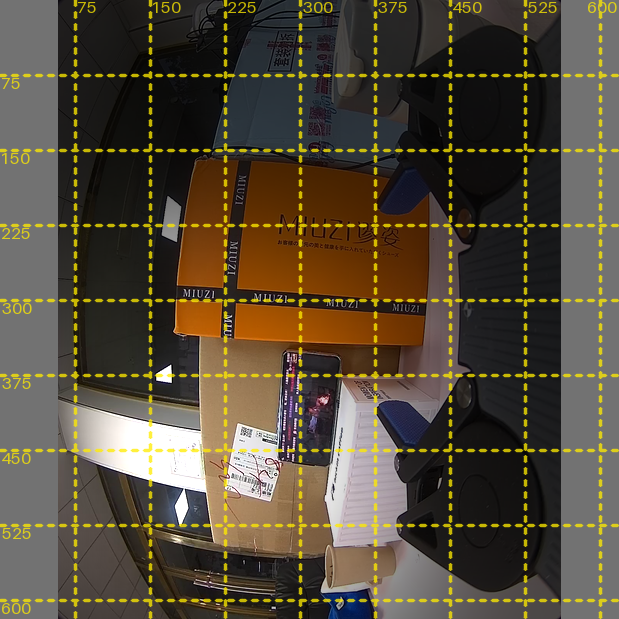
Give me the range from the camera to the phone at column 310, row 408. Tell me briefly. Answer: About 36.7 cm.
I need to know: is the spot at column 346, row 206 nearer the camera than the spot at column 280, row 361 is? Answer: yep
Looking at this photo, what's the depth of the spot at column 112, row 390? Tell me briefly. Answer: About 189.4 cm from the camera.
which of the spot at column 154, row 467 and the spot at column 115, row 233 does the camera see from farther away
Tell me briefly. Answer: The spot at column 115, row 233, it's more distant.
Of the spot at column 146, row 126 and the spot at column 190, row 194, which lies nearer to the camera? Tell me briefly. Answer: The spot at column 190, row 194, by the look of it.
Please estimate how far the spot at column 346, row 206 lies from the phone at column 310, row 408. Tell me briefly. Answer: Straight line: 25.7 cm.
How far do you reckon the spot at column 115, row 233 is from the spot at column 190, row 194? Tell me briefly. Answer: They're about 266.0 cm apart.
